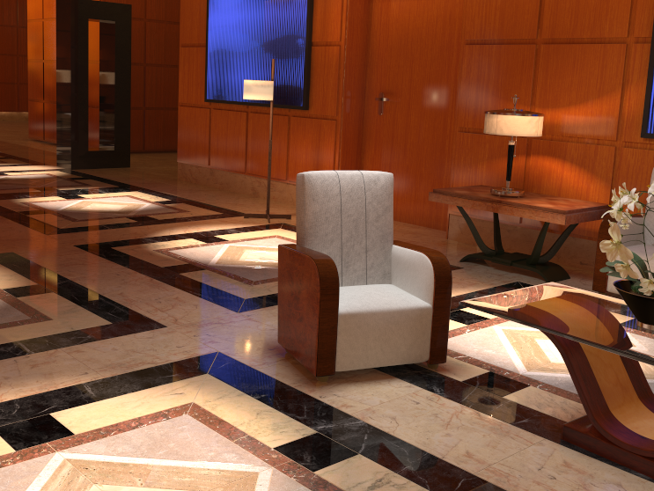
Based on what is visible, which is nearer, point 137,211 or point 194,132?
point 137,211

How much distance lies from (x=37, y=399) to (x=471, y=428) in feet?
6.17

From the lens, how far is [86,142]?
11.6 metres

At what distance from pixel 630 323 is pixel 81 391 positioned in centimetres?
241

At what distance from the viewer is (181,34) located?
1047 centimetres

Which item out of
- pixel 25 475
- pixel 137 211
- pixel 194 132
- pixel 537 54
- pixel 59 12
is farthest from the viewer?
pixel 59 12

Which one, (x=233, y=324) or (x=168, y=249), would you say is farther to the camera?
(x=168, y=249)

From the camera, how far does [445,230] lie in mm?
8001

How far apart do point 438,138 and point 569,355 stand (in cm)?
492

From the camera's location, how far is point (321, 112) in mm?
8623

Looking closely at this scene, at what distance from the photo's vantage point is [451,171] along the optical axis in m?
7.47

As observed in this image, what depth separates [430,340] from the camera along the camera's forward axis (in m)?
3.98

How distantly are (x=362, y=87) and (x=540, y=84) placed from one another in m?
2.44

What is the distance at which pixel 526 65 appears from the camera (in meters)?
6.70

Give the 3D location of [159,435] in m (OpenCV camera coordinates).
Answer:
(-0.67, 0.76, 3.15)

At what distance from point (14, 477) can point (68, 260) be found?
134 inches

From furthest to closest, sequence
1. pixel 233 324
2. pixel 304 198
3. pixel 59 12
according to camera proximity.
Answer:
pixel 59 12 → pixel 233 324 → pixel 304 198

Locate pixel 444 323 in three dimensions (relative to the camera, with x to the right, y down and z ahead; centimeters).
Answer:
(59, 39, 398)

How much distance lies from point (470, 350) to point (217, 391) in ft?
4.94

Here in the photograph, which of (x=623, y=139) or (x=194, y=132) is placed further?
(x=194, y=132)

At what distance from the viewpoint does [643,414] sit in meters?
3.34

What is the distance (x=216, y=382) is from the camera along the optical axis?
12.2ft

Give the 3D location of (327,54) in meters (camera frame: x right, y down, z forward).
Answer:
(0.01, -2.09, 8.46)
